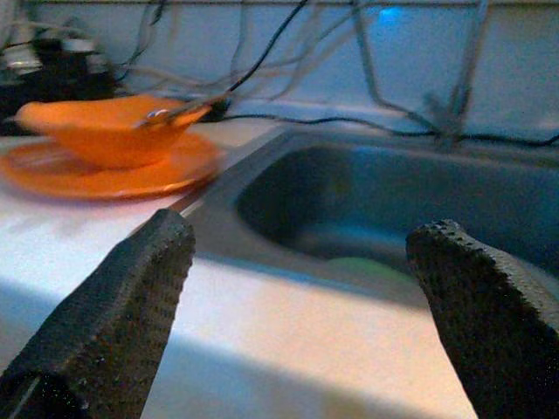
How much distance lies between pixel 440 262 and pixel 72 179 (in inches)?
14.53

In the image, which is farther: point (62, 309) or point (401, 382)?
point (401, 382)

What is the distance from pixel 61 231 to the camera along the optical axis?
27.0 centimetres

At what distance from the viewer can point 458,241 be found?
82 mm

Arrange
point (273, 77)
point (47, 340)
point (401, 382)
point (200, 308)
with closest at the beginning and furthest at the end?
point (47, 340)
point (401, 382)
point (200, 308)
point (273, 77)

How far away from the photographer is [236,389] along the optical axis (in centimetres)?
17.6

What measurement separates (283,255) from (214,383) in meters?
0.097

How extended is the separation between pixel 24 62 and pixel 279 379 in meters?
0.752

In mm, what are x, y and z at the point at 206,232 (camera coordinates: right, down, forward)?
(-58, 22, 278)

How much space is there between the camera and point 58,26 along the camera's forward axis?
2.423 ft

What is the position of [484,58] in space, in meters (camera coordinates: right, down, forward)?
(0.306, -0.220, 0.525)

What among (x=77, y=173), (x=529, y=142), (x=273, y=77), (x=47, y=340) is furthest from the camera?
(x=273, y=77)

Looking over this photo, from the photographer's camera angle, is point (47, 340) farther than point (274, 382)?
No

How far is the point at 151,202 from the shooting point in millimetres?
321

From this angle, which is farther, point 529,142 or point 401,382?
point 529,142

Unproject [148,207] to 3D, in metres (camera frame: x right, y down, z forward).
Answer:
(-0.116, 0.002, 0.312)

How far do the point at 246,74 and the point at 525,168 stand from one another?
446mm

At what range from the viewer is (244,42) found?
62.0 cm

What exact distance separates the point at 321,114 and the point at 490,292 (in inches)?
23.57

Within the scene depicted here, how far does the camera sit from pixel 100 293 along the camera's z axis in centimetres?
6.2

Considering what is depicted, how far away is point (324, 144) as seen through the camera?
1.793 feet

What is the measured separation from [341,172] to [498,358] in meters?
0.497

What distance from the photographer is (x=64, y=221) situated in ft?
0.936
